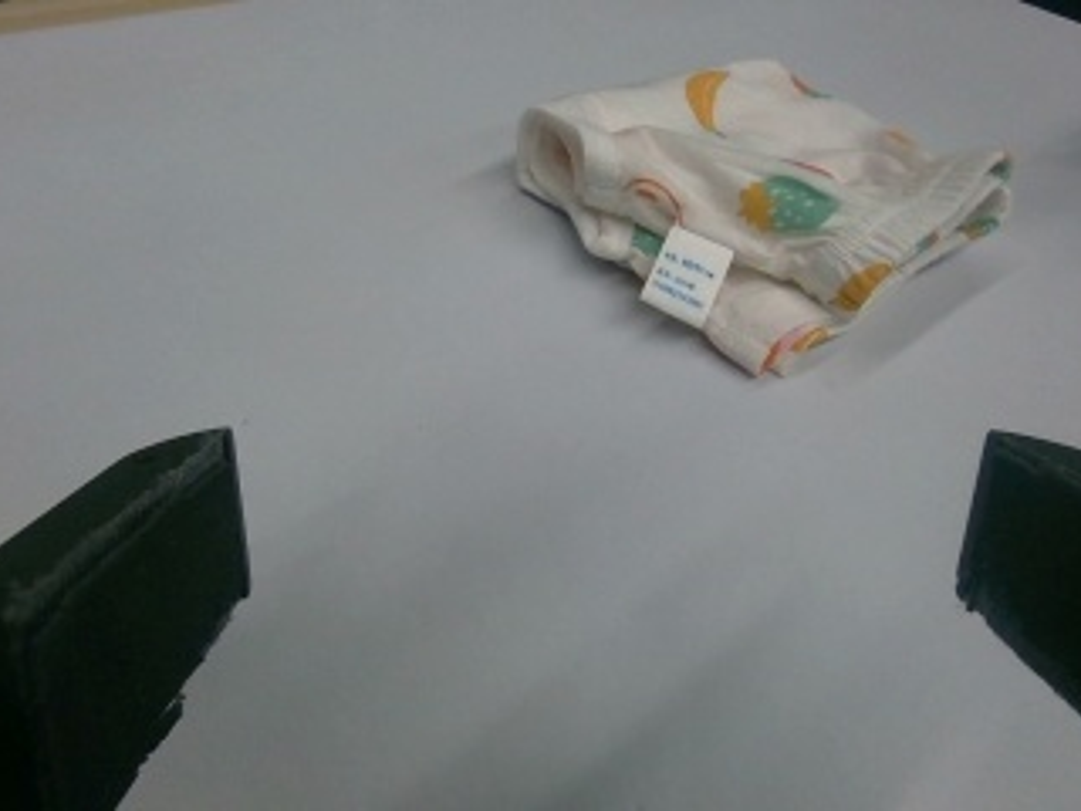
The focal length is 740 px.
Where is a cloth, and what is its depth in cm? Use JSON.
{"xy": [724, 153], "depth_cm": 23.3}
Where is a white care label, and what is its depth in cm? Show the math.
Position in the image: (694, 261)
Opposite edges: (658, 263), (717, 289)
Apparent span = sqrt((717 - 658)^2 + (289 - 263)^2) = 64 px
Actual span ≈ 1.9 cm
Distance = focal length * actual span / apparent span = 740 * 1.9 / 64 = 22.0 cm
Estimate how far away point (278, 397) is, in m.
0.190
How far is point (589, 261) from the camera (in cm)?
24.2
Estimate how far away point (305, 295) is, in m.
0.218
